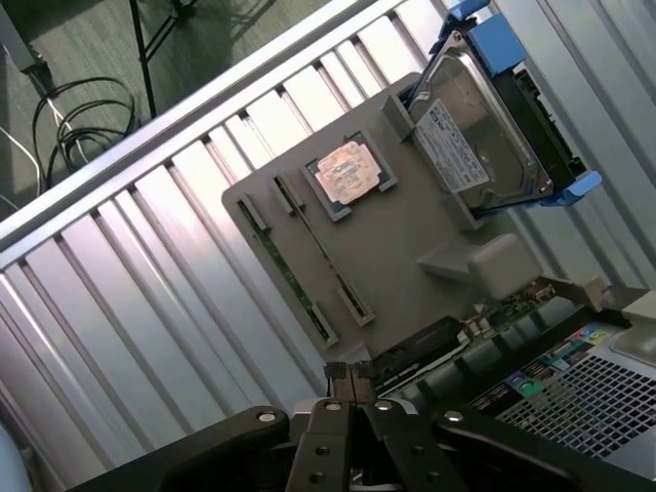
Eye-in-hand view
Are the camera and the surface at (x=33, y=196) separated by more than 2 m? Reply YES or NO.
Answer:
NO.
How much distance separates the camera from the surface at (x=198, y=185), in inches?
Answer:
14.1 in.
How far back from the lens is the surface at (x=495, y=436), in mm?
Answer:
93 mm.
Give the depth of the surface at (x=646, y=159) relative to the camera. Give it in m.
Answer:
0.360 m.
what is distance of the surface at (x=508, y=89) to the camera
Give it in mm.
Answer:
204 mm.
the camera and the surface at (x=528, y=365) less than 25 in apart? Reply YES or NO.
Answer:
YES.
